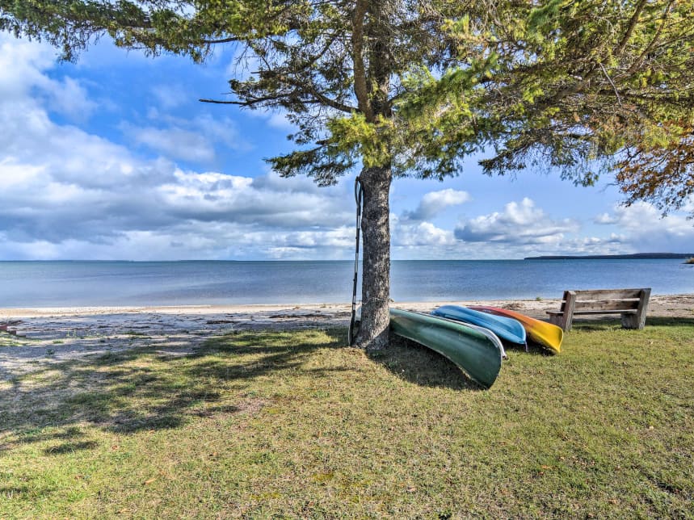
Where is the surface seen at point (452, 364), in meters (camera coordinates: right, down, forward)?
(1.57, 1.55, 5.95)

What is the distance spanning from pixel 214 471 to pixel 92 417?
200 cm

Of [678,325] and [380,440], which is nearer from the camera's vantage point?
[380,440]

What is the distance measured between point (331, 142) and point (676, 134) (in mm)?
6724

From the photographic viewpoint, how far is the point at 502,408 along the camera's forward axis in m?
4.44

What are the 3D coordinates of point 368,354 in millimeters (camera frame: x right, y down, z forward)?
(351, 1524, 6584)

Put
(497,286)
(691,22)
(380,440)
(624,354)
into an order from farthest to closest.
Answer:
(497,286) > (624,354) > (691,22) > (380,440)

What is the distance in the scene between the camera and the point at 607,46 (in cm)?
489

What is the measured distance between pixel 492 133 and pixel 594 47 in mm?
1756

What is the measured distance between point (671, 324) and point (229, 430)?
936cm

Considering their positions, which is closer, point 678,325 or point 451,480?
point 451,480

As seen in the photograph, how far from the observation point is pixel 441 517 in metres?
2.73

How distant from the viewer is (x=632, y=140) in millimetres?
6665

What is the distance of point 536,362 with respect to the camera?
235 inches

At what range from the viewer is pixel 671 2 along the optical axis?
432 centimetres

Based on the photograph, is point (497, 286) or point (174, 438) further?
point (497, 286)

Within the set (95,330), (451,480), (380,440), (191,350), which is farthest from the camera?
(95,330)

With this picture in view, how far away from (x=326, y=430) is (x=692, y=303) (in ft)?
52.3

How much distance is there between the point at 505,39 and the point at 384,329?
448 cm

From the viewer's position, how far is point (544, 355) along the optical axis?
20.8 feet

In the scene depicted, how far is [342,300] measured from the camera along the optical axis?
25.8m

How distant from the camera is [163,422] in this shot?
4.40 m

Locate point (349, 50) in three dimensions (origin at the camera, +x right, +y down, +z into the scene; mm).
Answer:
(45, -3024, 5885)
